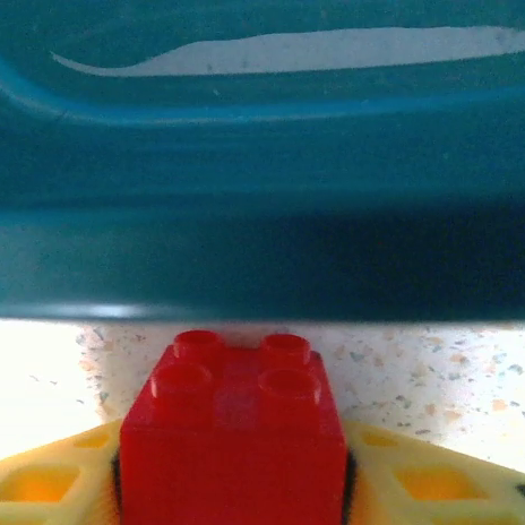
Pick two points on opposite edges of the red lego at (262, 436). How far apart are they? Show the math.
Real span: about 3.1 cm
Opposite edges: (121, 436), (343, 436)
Span in pixels = 343 - 121 = 222 px
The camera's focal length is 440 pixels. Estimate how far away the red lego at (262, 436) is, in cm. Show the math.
Distance from the camera = focal length * real span / span in pixels = 440 * 3.1 / 222 = 6.1 cm
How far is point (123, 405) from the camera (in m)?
0.096
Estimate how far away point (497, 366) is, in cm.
8.6
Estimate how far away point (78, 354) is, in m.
0.095
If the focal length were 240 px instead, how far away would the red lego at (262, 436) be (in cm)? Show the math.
Distance from the camera = focal length * real span / span in pixels = 240 * 3.1 / 222 = 3.4 cm
